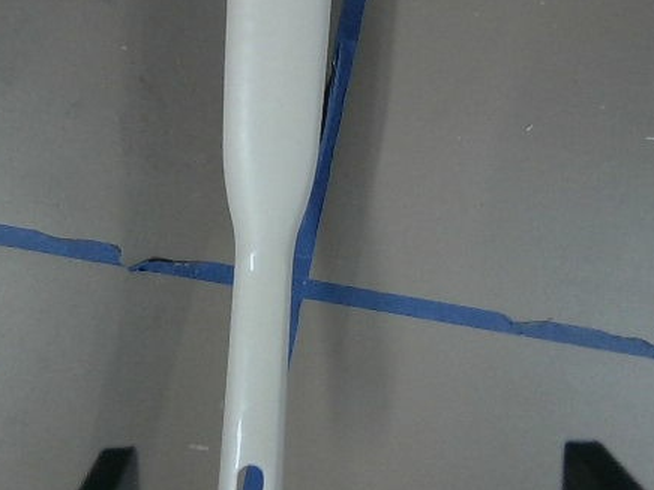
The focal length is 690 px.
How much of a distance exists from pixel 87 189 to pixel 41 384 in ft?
0.326

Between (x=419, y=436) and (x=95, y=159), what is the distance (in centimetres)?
21.0

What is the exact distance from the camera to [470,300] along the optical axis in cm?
34.5

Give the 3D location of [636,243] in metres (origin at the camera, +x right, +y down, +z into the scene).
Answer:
(0.151, -0.001, 0.345)

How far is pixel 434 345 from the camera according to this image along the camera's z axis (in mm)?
349

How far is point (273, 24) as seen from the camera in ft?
0.826

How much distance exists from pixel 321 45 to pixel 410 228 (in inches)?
4.27

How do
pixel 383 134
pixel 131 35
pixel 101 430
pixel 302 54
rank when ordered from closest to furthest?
pixel 302 54 < pixel 131 35 < pixel 383 134 < pixel 101 430

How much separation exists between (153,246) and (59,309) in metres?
0.055

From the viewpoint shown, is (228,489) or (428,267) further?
(428,267)

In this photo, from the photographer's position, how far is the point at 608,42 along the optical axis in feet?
1.047

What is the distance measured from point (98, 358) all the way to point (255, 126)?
0.496 ft

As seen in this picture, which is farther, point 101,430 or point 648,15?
point 101,430

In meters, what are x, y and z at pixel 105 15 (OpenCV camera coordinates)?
(-0.097, -0.101, 0.296)

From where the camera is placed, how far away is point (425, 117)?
0.320m

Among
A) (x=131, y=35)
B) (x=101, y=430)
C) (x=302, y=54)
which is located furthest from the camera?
(x=101, y=430)

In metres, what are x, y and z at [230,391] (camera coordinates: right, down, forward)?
(-0.036, 0.054, 0.257)

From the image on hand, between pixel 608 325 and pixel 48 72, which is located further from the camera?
pixel 608 325

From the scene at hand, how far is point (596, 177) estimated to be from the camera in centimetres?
33.5

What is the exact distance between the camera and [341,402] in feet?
1.154

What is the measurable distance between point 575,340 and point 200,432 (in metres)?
0.193

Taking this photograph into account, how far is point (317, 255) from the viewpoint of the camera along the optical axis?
0.332m

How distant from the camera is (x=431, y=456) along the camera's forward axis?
14.32 inches
